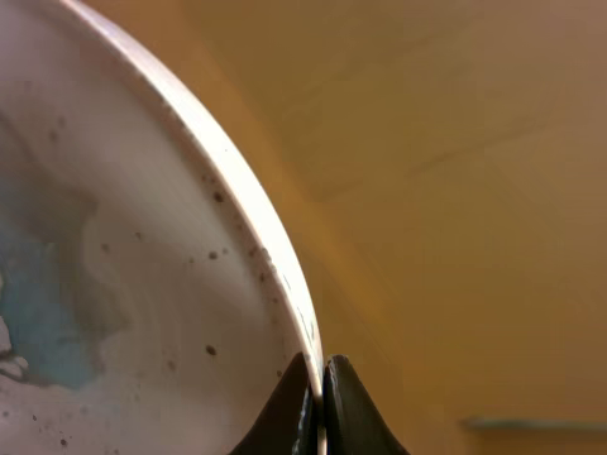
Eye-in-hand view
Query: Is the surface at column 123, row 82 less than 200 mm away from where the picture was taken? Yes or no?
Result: yes
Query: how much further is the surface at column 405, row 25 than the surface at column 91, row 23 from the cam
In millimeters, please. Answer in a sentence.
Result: Compared with the surface at column 91, row 23, the surface at column 405, row 25 is farther from the lens by 291 mm.
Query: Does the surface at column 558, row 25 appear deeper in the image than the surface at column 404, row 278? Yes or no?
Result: no
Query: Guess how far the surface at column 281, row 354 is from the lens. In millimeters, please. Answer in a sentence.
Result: The z-distance from the camera to the surface at column 281, row 354 is 101 mm.
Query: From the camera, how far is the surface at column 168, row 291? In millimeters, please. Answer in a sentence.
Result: Judging by eye, the surface at column 168, row 291 is 109 mm from the camera.
